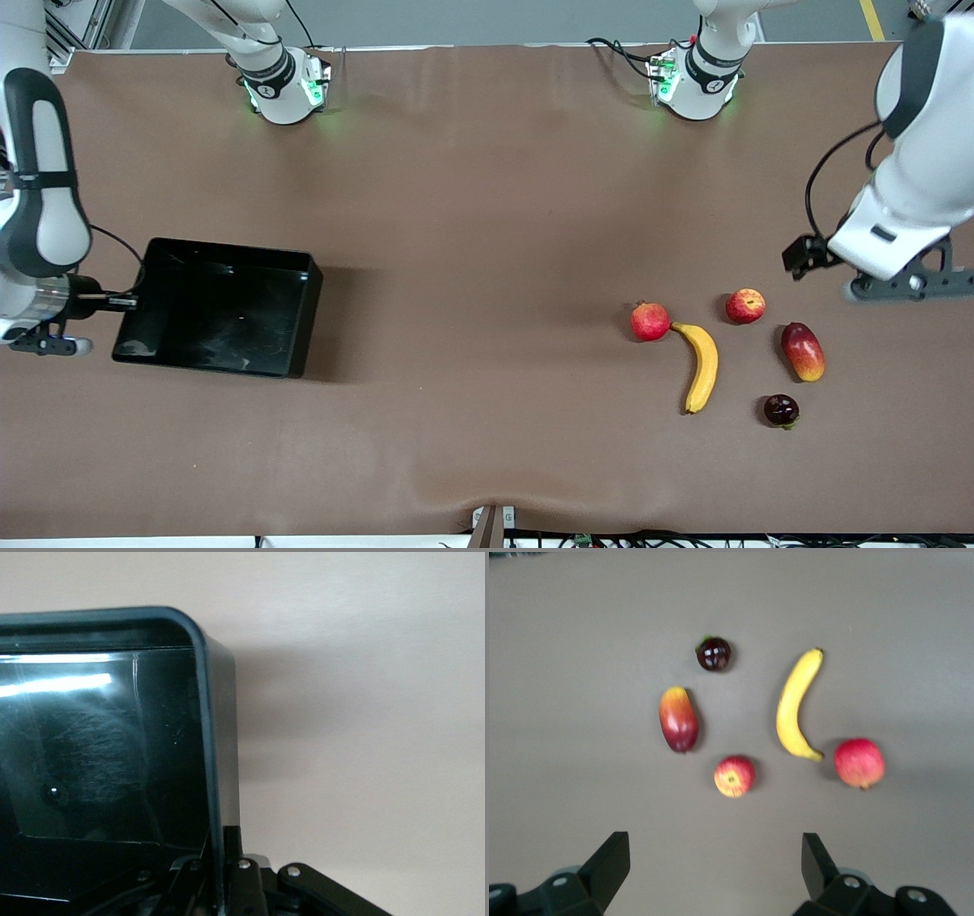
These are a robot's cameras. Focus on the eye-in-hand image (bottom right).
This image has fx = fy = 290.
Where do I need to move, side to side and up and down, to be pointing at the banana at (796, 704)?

right by 5 inches, then up by 3 inches

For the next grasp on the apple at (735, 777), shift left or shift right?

right

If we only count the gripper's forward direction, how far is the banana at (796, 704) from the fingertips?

13 inches

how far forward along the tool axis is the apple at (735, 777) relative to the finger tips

13 inches

